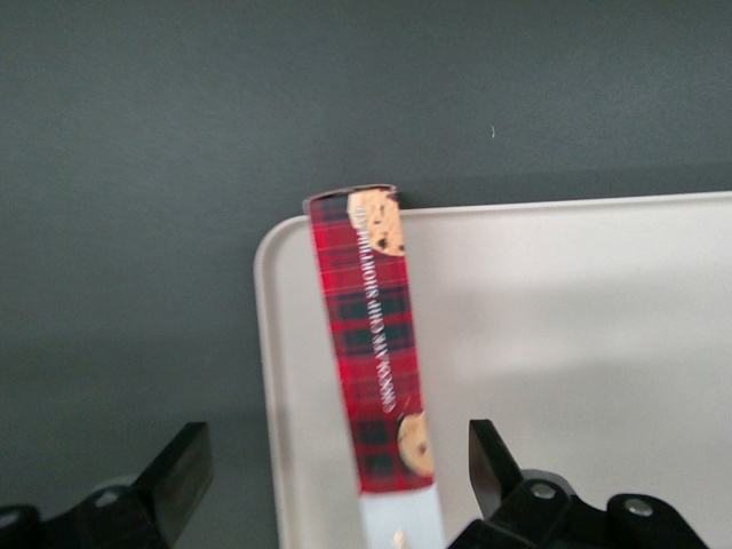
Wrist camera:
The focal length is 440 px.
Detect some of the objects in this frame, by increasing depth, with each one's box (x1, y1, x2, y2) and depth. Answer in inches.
red plaid cookie box: [304, 185, 433, 493]; 7.4 in
white tray: [255, 193, 732, 549]; 11.0 in

